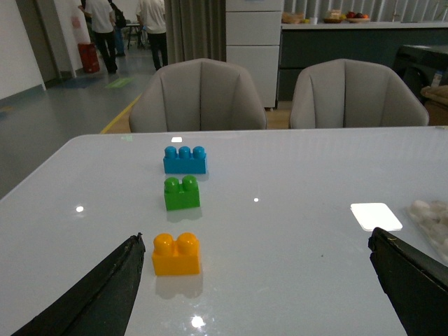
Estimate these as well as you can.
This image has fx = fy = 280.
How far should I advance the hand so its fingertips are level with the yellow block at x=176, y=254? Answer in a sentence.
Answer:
Ignoring sideways offset, the yellow block at x=176, y=254 is ahead of the fingertips along the gripper's pointing direction by 0.194 m.
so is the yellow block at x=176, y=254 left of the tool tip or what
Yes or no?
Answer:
yes
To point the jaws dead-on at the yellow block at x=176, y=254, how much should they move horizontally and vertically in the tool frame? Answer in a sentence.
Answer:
To line the gripper up with the yellow block at x=176, y=254 in its own frame, it should move 0.073 m to the left and 0.216 m down.
